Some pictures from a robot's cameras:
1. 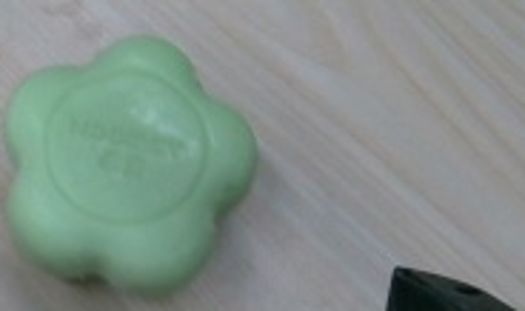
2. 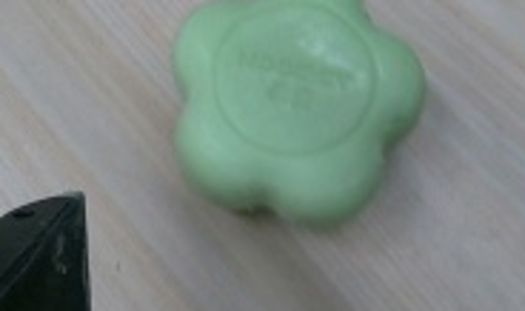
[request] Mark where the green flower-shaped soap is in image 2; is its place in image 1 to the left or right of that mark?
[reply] left
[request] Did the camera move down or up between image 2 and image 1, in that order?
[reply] up
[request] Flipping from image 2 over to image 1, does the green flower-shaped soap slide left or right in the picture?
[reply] left
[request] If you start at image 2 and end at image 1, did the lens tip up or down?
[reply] up
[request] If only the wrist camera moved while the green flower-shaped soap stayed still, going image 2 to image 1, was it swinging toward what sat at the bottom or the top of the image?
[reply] the top
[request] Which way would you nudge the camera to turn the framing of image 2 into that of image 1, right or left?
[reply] right
